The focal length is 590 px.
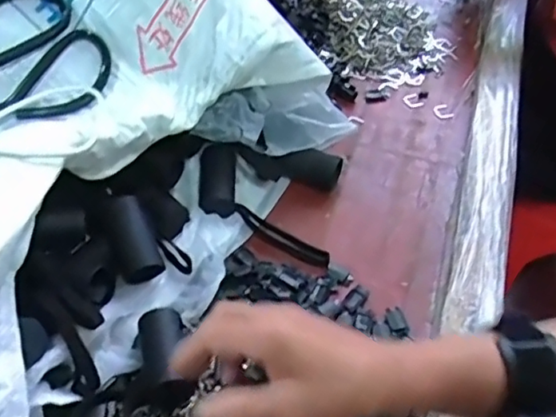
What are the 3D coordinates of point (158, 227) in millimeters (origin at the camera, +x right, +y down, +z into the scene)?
(-94, 15, 470)

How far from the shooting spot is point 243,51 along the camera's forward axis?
0.475 meters

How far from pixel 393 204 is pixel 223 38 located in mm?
204

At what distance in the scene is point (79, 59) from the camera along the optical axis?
1.547 feet

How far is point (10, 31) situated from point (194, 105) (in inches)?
5.76

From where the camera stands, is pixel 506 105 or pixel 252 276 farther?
pixel 506 105

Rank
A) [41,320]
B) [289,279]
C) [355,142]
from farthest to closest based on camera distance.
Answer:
[355,142] → [289,279] → [41,320]

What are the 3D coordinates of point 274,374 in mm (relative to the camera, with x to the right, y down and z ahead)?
(-2, 88, 314)

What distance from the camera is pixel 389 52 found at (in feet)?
2.209

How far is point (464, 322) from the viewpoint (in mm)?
434

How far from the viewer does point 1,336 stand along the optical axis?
0.331 m

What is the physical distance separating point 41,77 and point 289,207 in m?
0.227

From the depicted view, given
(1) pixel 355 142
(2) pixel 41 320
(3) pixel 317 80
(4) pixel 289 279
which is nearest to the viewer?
(2) pixel 41 320

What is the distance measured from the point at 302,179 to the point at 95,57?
203mm

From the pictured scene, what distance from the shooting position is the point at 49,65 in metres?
0.470

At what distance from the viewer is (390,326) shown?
0.447 m

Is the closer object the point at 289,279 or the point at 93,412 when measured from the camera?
the point at 93,412

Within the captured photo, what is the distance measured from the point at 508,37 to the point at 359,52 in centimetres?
17.9

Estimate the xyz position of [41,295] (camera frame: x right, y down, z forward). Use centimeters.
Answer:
(-15.6, 5.7, 39.7)

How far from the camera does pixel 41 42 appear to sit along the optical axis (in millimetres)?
466

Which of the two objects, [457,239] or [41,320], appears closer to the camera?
[41,320]

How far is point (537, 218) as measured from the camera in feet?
2.749

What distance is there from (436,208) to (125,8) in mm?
312
